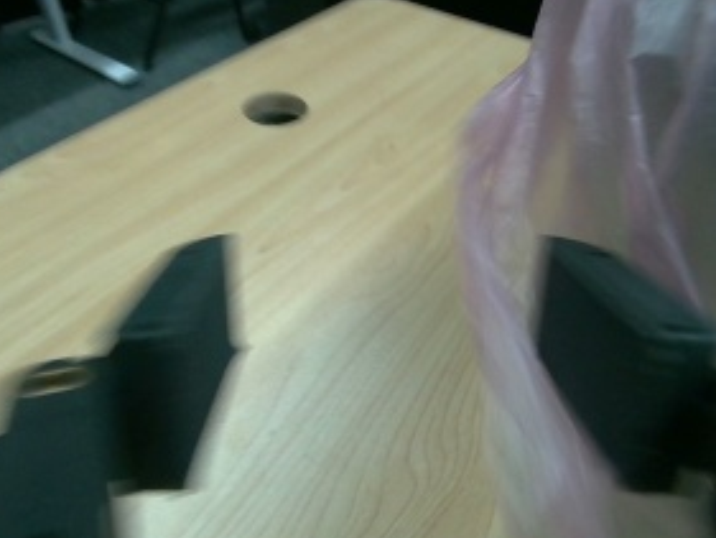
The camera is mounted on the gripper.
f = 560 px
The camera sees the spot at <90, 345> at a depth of 26.3 cm.
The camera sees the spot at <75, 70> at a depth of 169.9 cm.
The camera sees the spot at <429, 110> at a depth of 43.0 cm.
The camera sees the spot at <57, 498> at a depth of 5.0 cm.
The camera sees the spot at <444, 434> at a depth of 24.2 cm.
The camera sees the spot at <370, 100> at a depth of 43.6 cm.
